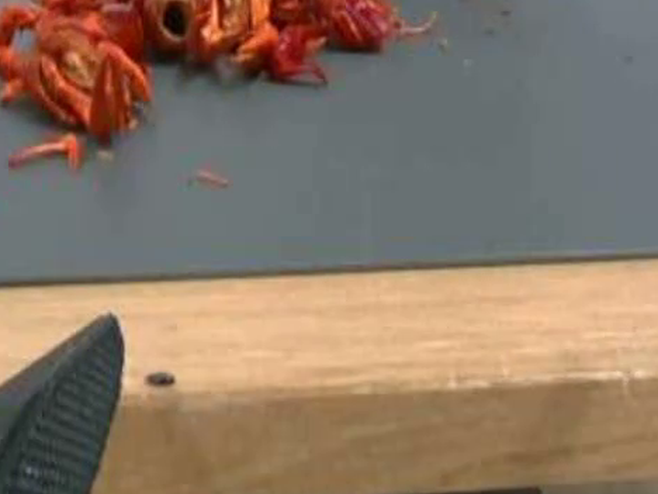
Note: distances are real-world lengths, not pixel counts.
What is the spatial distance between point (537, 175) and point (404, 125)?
5.9cm

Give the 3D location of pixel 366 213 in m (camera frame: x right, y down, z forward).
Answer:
(0.011, -0.007, 0.199)

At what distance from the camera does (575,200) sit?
0.203 metres

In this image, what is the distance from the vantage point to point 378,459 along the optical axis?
143 mm

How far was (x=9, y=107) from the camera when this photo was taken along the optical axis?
28.0 cm

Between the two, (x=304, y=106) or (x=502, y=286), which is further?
(x=304, y=106)

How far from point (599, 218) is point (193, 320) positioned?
0.114 metres

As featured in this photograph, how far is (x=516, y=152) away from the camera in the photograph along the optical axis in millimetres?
233

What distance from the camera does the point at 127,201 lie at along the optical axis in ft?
0.684

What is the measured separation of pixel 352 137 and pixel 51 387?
165mm

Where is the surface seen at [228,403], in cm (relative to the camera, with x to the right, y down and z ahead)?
(-2.0, 2.4, 13.9)

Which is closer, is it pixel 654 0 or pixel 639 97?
pixel 639 97

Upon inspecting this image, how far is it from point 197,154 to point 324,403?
4.67 inches

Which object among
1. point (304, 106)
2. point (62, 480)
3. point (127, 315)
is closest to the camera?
point (62, 480)

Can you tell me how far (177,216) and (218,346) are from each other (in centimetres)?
5.8

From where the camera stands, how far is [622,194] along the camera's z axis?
20.4 cm

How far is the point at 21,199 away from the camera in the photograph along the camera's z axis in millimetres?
212

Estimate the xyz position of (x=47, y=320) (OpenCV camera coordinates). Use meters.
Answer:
(-0.066, 0.013, 0.162)

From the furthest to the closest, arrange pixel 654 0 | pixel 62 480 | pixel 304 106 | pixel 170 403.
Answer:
pixel 654 0 > pixel 304 106 > pixel 170 403 > pixel 62 480

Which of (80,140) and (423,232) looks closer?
(423,232)

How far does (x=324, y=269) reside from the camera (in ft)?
0.573

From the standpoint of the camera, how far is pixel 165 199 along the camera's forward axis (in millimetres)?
210

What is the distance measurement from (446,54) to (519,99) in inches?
2.77
